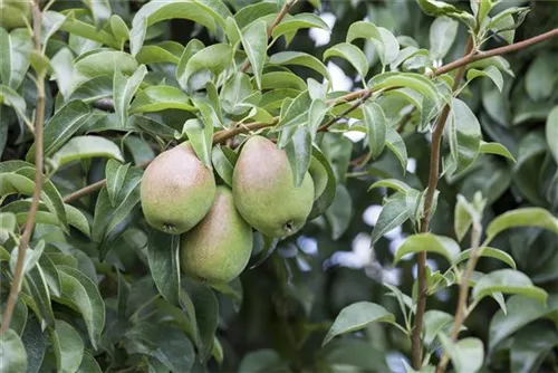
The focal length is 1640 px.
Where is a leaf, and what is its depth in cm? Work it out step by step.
Location: (83, 300)
Opposite edges: (65, 266), (99, 342)
Size in the image = √((99 - 65)² + (342 - 266)²) = 83 px
True size ≈ 6.7 cm
Depth = focal length · true size / size in the image = 1640 · 6.7 / 83 = 132.4 cm
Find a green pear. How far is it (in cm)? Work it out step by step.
Location: (270, 190)
Opposite edges: (247, 141), (291, 233)
Size in the image = √((291 - 247)² + (233 - 141)²) = 102 px
True size ≈ 7.9 cm
Depth = focal length · true size / size in the image = 1640 · 7.9 / 102 = 127.0 cm
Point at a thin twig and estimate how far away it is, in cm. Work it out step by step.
Location: (426, 217)
Opposite edges: (413, 366), (469, 38)
Size in the image = √((469 - 413)² + (366 - 38)²) = 333 px
True size ≈ 25.8 cm
Depth = focal length · true size / size in the image = 1640 · 25.8 / 333 = 127.1 cm
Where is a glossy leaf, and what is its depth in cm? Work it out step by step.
Location: (357, 318)
Opposite edges: (321, 343), (385, 309)
Size in the image = √((385 - 321)² + (343 - 309)²) = 72 px
True size ≈ 5.7 cm
Depth = focal length · true size / size in the image = 1640 · 5.7 / 72 = 129.8 cm
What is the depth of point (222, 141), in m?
1.32
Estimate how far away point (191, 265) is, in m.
1.29
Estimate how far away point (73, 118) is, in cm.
133.1
